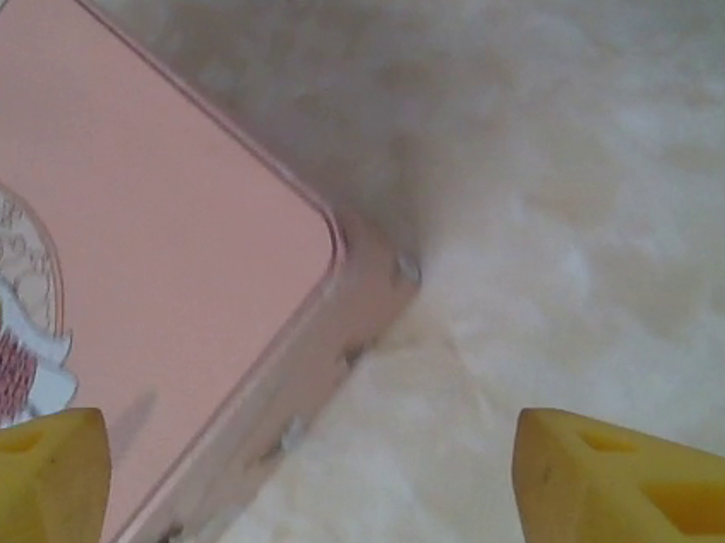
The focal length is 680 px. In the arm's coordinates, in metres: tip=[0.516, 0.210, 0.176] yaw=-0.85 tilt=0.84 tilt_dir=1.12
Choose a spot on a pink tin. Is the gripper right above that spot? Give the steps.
Pink tin: at (72, 240)
Going straight down, the gripper lands at: (495, 417)
Offset right in the image ≈ -0.114 m
Offset up in the image ≈ 0.055 m
Image right, in the arm's axes = (cos(yaw), sin(yaw)) = (cos(-0.85), sin(-0.85)) = (0.660, -0.751)
Image up, in the arm's axes = (-sin(yaw), cos(yaw)) = (0.751, 0.660)
Move = offset right × image right + offset up × image up = -0.114 × (0.660, -0.751) + 0.055 × (0.751, 0.660) = (-0.034, 0.122) m
Target = tip + move = (0.516, 0.210) + (-0.034, 0.122) = (0.482, 0.332) m
Length of the move = √((-0.034)² + 0.122²) = 0.127 m
Lined up (within 0.02 m)? 0.127 ≥ 0.02, so no
